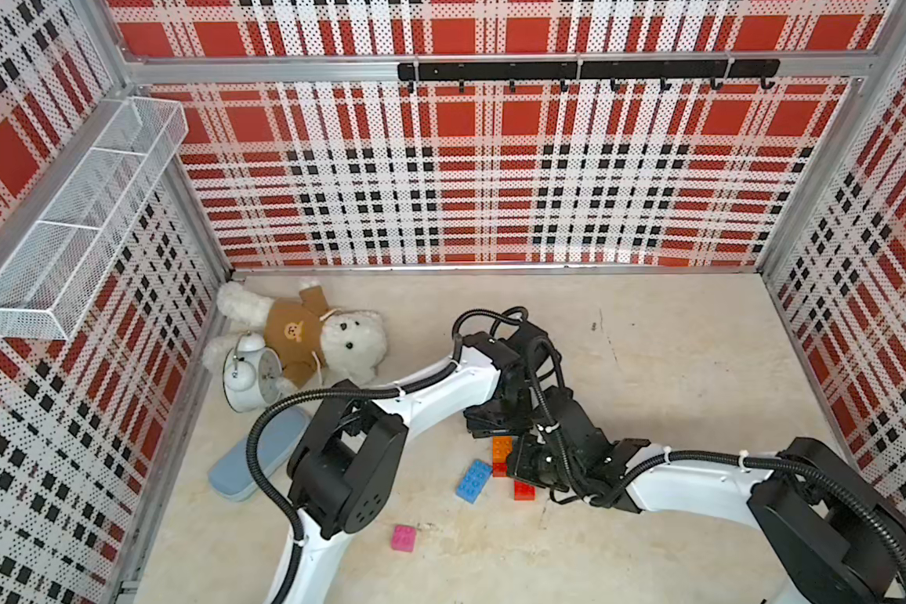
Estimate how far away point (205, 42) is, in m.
0.894
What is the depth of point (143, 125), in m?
0.920
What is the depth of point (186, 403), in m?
1.064
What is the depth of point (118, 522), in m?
0.912
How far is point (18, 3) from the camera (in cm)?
72.5
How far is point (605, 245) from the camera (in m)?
1.268
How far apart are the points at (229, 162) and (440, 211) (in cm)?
40.8
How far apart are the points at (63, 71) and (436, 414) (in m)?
0.725
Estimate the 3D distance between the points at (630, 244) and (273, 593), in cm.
96.3
